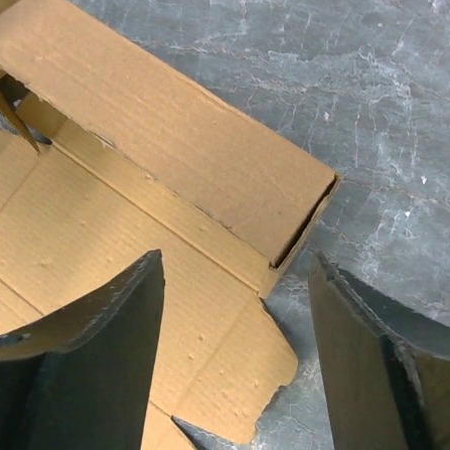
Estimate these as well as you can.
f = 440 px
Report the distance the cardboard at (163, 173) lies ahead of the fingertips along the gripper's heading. Approximately 4.5cm.
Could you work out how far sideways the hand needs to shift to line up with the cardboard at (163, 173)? Left 3.0cm.
